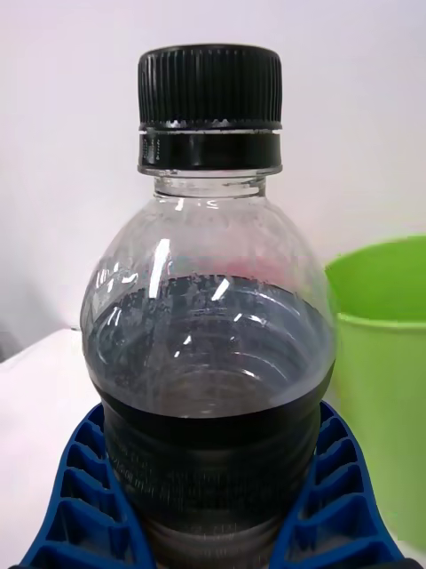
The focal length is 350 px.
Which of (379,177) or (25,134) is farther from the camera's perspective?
(25,134)

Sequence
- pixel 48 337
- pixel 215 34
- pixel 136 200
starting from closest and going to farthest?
pixel 215 34
pixel 136 200
pixel 48 337

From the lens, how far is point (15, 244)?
3.328 feet

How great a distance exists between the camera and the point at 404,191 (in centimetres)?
37.5

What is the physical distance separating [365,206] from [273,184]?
119mm

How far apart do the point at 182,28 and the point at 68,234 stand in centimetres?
52.3

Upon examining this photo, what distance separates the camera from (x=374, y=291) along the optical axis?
356mm

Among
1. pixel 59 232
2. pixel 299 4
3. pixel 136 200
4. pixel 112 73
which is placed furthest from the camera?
pixel 59 232

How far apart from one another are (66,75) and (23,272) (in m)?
0.664

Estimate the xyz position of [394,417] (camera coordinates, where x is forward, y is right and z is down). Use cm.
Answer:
(24.1, 12.9, 9.1)

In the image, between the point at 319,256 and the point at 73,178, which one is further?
the point at 73,178

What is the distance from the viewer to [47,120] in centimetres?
67.3

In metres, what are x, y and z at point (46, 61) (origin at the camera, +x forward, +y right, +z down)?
(0.604, -0.285, -0.395)

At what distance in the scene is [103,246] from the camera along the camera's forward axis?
75.9cm

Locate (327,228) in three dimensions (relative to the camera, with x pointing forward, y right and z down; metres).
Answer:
(0.444, 0.151, -0.075)

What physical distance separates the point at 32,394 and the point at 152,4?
0.756 meters

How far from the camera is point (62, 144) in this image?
2.231ft

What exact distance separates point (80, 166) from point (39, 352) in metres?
0.584

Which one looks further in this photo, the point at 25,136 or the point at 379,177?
the point at 25,136

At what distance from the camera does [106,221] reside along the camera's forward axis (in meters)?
0.710

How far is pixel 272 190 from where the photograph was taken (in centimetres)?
46.4

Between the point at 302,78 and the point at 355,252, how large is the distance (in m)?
0.205

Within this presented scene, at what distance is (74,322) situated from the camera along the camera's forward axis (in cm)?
102.0
